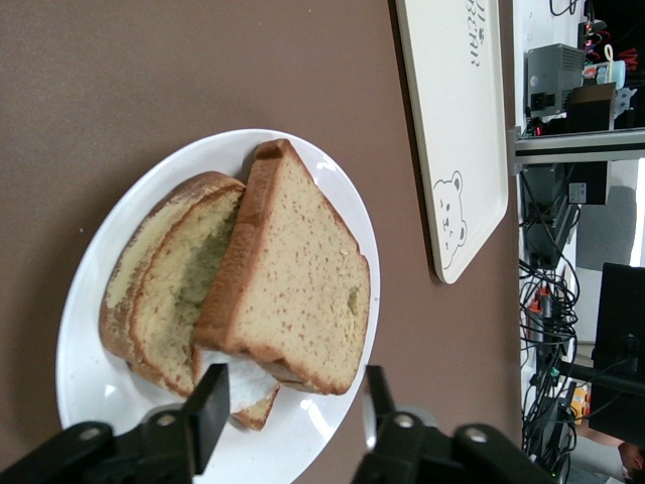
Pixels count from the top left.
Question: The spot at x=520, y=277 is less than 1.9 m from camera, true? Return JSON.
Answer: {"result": true}

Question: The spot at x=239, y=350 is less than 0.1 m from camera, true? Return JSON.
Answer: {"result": false}

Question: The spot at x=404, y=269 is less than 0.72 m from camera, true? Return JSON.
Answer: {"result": true}

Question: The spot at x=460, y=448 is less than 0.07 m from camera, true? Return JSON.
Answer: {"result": false}

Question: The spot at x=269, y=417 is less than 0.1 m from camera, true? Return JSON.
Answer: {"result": false}

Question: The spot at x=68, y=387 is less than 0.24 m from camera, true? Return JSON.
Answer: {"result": true}

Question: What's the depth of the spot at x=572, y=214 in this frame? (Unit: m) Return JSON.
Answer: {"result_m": 0.928}

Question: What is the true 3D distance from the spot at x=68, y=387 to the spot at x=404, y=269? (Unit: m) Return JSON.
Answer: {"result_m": 0.328}

